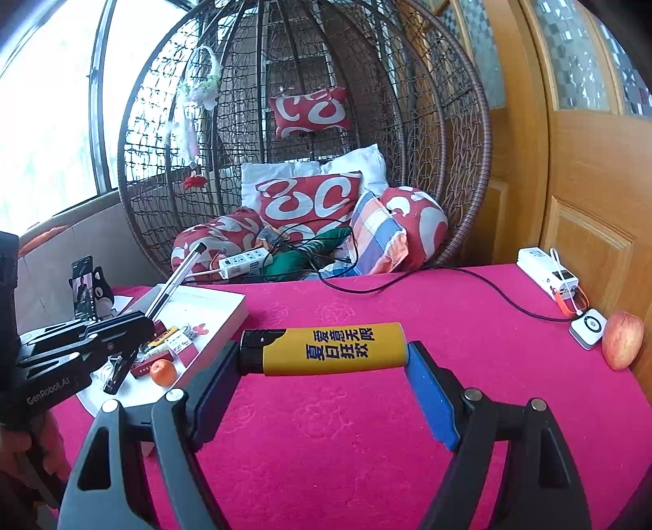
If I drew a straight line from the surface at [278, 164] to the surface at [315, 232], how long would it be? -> around 370 millimeters
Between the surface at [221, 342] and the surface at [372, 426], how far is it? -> around 239 millimeters
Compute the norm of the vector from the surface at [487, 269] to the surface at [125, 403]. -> around 684 millimeters
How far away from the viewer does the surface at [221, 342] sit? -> around 339 millimeters
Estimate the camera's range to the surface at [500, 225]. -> around 534 millimeters
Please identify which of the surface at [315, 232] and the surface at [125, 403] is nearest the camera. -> the surface at [125, 403]
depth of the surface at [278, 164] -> around 945 millimeters
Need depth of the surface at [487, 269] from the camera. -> around 439 millimeters
